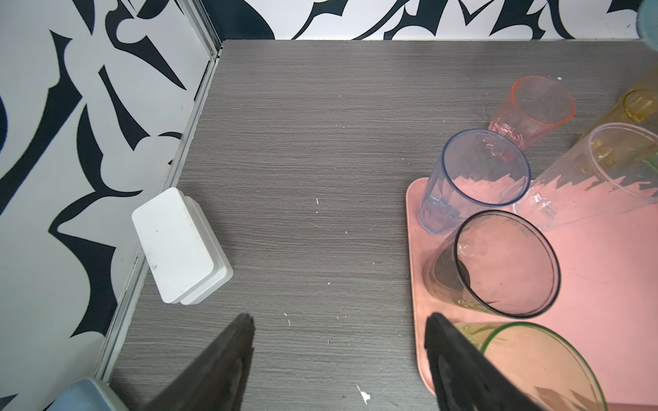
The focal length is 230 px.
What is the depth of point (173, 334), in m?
0.31
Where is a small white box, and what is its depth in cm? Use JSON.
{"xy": [186, 257], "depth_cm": 29.0}
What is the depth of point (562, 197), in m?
0.27
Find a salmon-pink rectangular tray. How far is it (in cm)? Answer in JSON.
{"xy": [604, 311], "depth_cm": 29.8}
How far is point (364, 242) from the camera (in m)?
0.34
